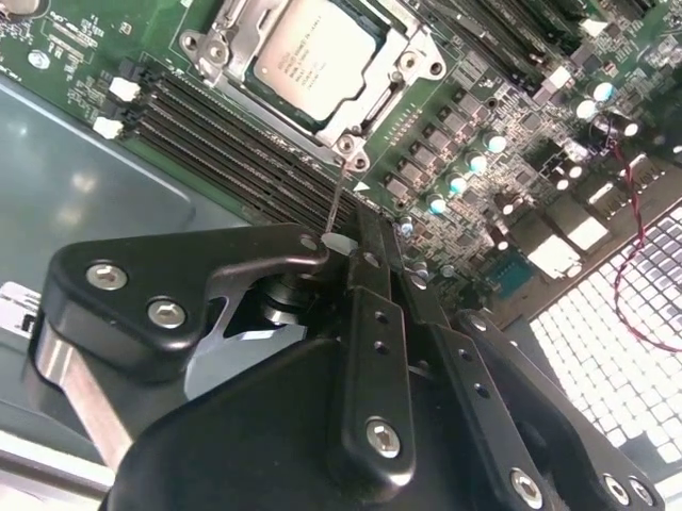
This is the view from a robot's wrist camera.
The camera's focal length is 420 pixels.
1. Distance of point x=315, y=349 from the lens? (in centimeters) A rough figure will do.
Approximately 8 cm.
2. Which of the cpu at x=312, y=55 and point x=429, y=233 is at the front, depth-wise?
That would be the cpu at x=312, y=55.
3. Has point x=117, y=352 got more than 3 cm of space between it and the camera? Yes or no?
Yes
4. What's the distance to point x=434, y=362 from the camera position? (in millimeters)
Its depth is about 92 mm.
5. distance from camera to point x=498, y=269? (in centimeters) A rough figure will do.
That's 25 cm.
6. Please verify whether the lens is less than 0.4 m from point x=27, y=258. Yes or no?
Yes
